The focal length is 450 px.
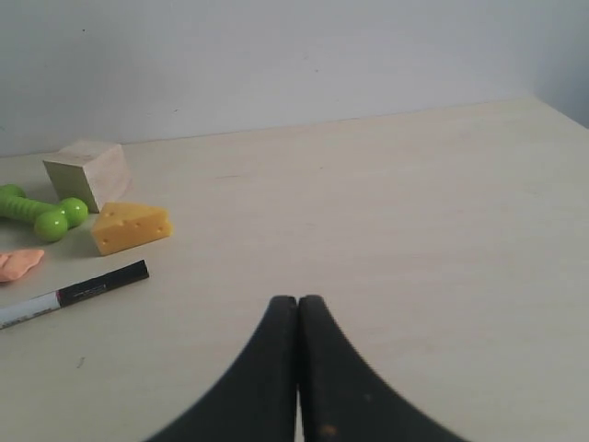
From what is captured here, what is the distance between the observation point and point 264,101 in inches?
26.16

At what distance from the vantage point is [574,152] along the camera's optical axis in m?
0.547

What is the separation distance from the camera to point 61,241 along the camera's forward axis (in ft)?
1.558

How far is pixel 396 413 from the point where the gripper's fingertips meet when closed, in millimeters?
54

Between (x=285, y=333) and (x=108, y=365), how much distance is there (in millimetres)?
290

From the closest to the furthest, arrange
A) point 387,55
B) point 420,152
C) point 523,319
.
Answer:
point 523,319 → point 420,152 → point 387,55

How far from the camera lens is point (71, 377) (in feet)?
1.078

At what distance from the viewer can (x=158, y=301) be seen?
1.269ft

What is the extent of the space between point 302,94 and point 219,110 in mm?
123

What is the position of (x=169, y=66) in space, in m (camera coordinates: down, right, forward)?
(-0.186, -0.169, 0.626)

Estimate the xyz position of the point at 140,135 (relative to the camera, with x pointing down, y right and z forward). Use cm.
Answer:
(-10.0, -22.7, 67.9)

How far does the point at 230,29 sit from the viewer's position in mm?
604

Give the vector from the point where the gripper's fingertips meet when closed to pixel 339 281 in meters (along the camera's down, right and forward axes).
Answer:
(0.034, 0.038, 0.269)

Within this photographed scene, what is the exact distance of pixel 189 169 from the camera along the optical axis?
23.31 inches

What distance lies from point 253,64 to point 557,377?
1.664 feet

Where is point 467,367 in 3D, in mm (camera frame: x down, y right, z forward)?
(111, 117, 307)

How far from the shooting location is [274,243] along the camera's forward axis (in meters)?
0.442

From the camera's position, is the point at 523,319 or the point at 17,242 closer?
the point at 523,319

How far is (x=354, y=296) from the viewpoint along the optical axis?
1.219 feet

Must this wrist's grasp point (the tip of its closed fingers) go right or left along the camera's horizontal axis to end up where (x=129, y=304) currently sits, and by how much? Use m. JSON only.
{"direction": "left", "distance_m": 0.140}

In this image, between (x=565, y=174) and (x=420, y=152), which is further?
(x=420, y=152)

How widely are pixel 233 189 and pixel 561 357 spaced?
0.362m

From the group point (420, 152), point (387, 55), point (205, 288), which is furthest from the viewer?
point (387, 55)

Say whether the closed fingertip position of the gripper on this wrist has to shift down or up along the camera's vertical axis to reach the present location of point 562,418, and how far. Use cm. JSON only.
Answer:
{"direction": "down", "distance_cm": 9.5}

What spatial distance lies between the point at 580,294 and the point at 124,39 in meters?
0.582

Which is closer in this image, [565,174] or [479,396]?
[479,396]

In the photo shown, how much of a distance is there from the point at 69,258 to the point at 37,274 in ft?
0.102
